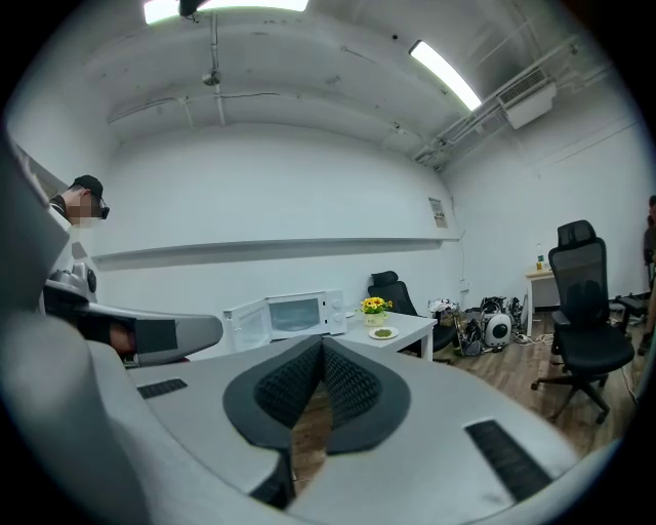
**How far are point (341, 207) and the plate at (381, 333) from each other? No need to be exact.**
1.4 m

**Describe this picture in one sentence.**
A fisheye view from a robot's gripper shows a white-walled room with a microwave, flowers and a plate on a white table, black office chairs, and a person in a dark cap at the left.

**i need the depth for point (341, 207)
No need to be exact.**
1.7 m

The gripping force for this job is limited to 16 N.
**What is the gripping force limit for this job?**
16 N

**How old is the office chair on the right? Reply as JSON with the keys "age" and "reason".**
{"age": null, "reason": "The chair's age can't be told from a photo."}

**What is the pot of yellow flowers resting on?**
The white table

